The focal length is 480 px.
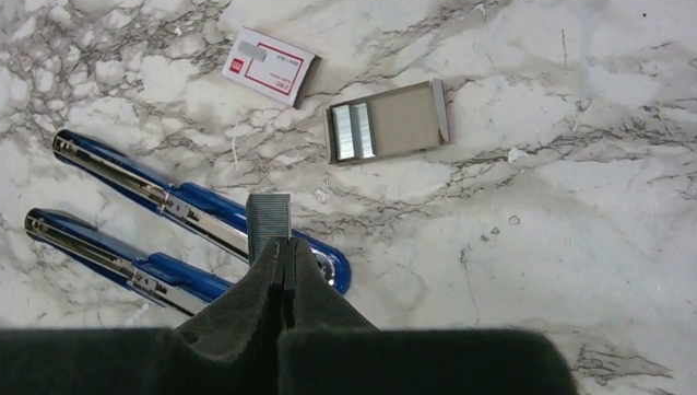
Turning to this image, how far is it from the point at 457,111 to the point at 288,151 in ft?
0.383

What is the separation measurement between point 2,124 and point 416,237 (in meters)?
0.451

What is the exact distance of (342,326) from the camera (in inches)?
3.15

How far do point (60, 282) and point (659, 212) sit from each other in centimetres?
45.7

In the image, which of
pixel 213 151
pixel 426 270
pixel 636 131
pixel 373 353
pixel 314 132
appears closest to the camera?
pixel 373 353

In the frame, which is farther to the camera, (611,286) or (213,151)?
(213,151)

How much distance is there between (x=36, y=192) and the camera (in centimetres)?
43.6

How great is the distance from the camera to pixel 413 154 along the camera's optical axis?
29.8 cm

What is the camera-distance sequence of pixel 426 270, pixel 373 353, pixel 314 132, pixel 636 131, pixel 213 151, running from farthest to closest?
1. pixel 213 151
2. pixel 314 132
3. pixel 426 270
4. pixel 636 131
5. pixel 373 353

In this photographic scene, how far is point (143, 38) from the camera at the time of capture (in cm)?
39.4

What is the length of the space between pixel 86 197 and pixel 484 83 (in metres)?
0.346

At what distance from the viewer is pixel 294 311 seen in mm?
88

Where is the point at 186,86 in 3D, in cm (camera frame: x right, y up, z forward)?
(-13.1, 8.9, 37.2)

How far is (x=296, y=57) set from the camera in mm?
322

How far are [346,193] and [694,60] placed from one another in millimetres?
197

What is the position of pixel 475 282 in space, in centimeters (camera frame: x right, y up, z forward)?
(7.2, -4.9, 28.1)

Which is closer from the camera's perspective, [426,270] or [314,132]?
[426,270]

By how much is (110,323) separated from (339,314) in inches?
14.62

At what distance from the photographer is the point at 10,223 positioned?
44.9 centimetres

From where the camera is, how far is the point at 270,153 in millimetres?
338

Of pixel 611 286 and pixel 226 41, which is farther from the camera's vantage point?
pixel 226 41

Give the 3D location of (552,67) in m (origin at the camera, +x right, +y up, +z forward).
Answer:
(0.113, 0.073, 0.272)

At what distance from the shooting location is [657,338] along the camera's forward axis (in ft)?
0.811
